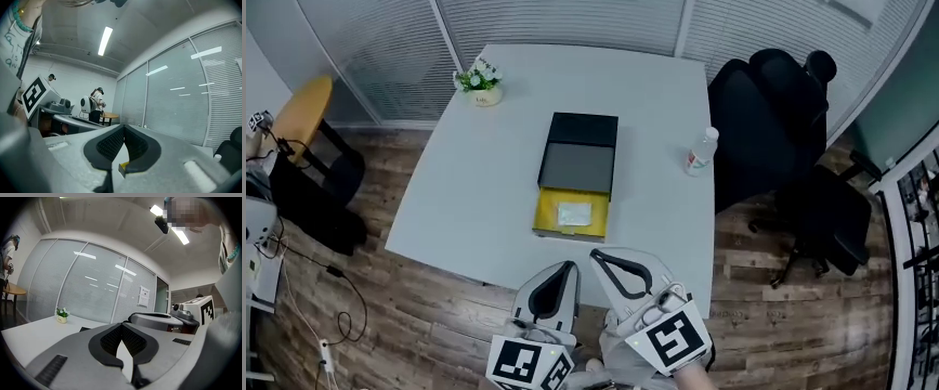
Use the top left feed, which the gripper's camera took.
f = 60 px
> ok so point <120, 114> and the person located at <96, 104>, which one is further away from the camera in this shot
Point <120, 114>.
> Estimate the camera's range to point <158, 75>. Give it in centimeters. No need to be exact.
117 centimeters.
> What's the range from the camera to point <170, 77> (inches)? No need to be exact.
36 inches.
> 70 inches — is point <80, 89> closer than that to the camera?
Nope.
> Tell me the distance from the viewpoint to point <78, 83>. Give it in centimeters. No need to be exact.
287 centimeters.
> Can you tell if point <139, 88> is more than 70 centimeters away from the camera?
Yep.
